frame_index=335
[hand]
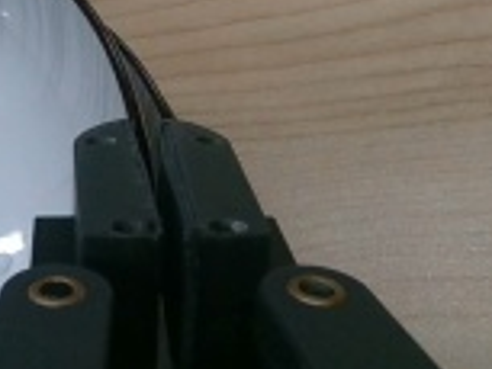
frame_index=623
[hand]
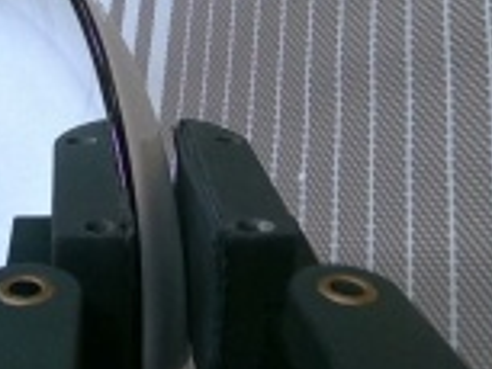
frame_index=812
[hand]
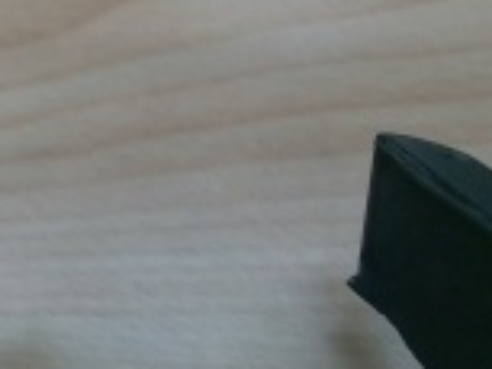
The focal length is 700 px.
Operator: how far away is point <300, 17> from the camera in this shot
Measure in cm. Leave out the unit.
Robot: 15.2
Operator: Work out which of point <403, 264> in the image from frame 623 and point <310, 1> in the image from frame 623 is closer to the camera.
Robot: point <403, 264> in the image from frame 623
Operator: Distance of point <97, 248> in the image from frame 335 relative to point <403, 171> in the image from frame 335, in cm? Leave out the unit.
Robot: 8.9
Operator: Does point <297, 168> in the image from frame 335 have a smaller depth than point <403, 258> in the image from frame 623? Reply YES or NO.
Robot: YES
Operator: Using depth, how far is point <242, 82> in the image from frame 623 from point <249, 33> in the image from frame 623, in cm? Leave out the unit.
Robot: 2.1
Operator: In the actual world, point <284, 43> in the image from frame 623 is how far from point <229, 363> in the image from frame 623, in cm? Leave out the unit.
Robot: 21.6
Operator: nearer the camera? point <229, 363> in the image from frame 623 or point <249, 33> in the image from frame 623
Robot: point <229, 363> in the image from frame 623
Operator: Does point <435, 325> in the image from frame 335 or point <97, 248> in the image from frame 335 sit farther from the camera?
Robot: point <435, 325> in the image from frame 335
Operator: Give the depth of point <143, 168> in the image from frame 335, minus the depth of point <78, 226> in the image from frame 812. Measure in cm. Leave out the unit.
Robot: -3.5
